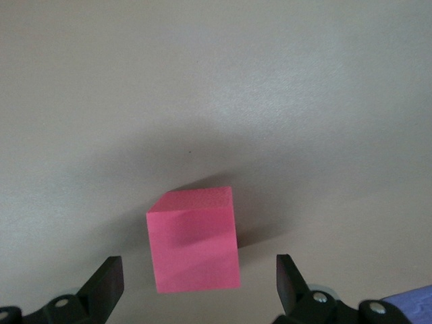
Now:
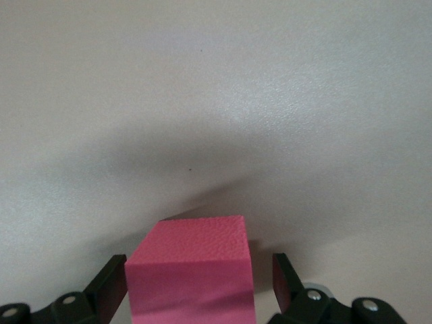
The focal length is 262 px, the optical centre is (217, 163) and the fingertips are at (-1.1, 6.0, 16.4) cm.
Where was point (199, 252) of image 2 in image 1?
[197, 205]
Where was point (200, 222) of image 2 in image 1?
[198, 191]
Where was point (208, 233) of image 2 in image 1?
[204, 196]
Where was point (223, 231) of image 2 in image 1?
[215, 195]
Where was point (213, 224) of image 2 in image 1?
[208, 191]
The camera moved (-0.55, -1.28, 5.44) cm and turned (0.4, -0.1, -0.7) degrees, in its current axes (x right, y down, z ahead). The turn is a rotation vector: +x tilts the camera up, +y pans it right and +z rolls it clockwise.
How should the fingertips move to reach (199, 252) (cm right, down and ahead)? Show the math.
Same point in image 1: (197, 205)
Lens distortion: small
Corrected for the turn = (197, 205) rotated by (-0.4, 0.1, 0.7) degrees = (197, 207)
Parallax in y = 207 - 252 = -45 px
Pixels from centre = 207 - 163 = 44 px
Depth = (focal length * move down - pixels from centre * move ahead) / parallax = (262 * (-1.28) - 44 * 5.44) / (-45) = (-335.36 - 239.36) / (-45) = -574.72 / (-45) = 12.8 cm
Right of the camera = (x - centre x) * depth / focal length = (199 - 217) * 12.8 / 262 = -0.9 cm
Down from the camera = (y - centre y) * depth / focal length = (252 - 163) * 12.8 / 262 = 4.3 cm
Offset = (right, down, depth) - fingertips = (-0.9, 4.3, 12.8) - (-1.1, 6.0, 16.4) = (0.2, -1.7, -3.6) cm
Between the fingers? no
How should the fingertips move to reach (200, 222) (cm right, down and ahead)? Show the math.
Same point in image 1: (198, 191)
Lens distortion: small
Corrected for the turn = (198, 191) rotated by (-0.4, 0.1, 0.7) degrees = (198, 193)
Parallax in y = 193 - 222 = -29 px
Pixels from centre = 193 - 163 = 30 px
Depth = (focal length * move down - pixels from centre * move ahead) / parallax = (262 * (-1.28) - 30 * 5.44) / (-29) = (-335.36 - 163.2) / (-29) = -498.56 / (-29) = 17.2 cm
Right of the camera = (x - centre x) * depth / focal length = (200 - 217) * 17.2 / 262 = -1.1 cm
Down from the camera = (y - centre y) * depth / focal length = (222 - 163) * 17.2 / 262 = 3.9 cm
Offset = (right, down, depth) - fingertips = (-1.1, 3.9, 17.2) - (-1.1, 6.0, 16.4) = (0.0, -2.1, 0.8) cm
Between the fingers? no
